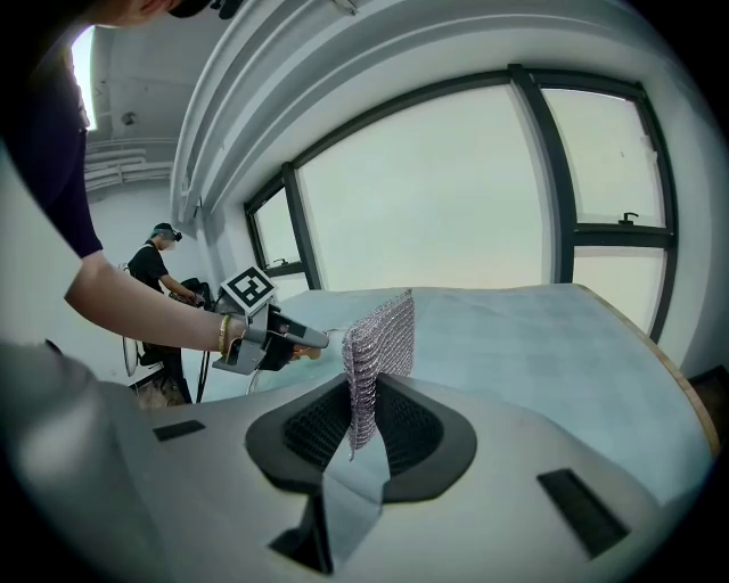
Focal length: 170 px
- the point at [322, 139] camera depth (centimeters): 100.3
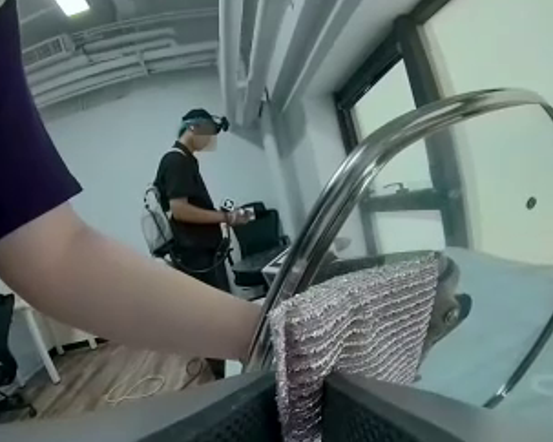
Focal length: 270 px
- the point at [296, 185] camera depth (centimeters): 271.4
